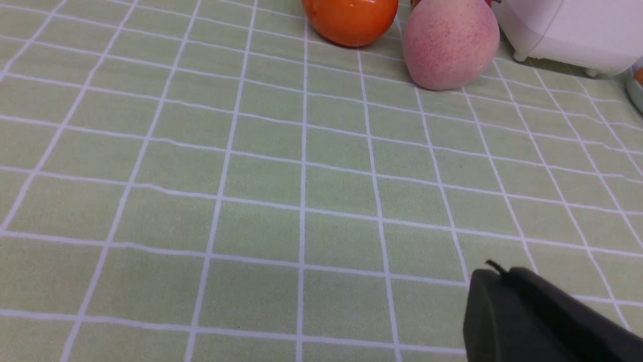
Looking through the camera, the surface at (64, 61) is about 29.0 centimetres away.
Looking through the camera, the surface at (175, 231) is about 22.6 centimetres away.
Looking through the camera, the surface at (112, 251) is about 21.1 centimetres away.
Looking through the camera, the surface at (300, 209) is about 25.7 centimetres away.
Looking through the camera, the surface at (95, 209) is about 22.3 centimetres away.
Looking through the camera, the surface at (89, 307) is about 19.1 centimetres away.
